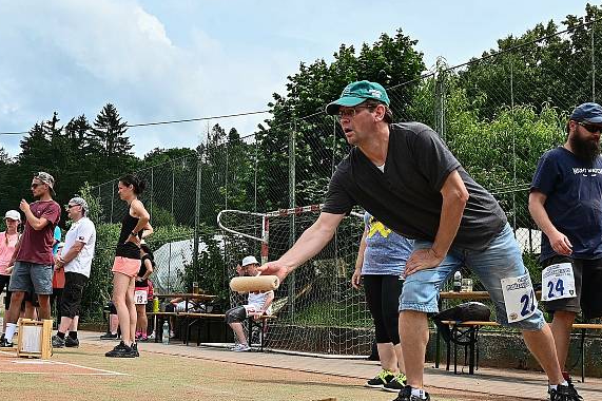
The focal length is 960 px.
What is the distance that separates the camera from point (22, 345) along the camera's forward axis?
8983 millimetres

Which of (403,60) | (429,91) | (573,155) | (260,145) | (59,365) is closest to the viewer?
(573,155)

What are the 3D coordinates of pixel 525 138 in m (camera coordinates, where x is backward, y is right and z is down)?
(-11.17, 2.59, -0.71)

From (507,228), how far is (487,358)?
279 inches

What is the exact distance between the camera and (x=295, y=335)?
14529 mm

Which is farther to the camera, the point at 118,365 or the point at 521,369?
the point at 521,369

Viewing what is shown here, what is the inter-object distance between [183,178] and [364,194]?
13638mm

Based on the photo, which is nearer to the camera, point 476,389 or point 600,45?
point 476,389

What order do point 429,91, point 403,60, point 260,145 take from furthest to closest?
1. point 403,60
2. point 260,145
3. point 429,91

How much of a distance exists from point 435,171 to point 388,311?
2.82 metres

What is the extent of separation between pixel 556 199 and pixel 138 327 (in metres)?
11.6

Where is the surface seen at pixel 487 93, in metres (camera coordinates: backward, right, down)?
(-11.47, 2.21, -1.27)

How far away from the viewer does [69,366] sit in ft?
25.8

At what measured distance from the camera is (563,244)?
611 centimetres

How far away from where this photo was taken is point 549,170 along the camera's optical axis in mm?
6419

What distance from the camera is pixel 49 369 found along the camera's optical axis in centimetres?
736

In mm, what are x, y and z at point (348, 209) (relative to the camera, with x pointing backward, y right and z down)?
(-5432, 267, 50)

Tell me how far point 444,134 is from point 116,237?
11313mm

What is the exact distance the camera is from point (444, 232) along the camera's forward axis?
15.9ft

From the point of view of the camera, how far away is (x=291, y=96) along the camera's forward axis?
29.6 metres

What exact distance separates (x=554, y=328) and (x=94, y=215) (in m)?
18.5

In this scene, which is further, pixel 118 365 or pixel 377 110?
pixel 118 365

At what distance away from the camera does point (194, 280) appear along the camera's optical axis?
18.1 m
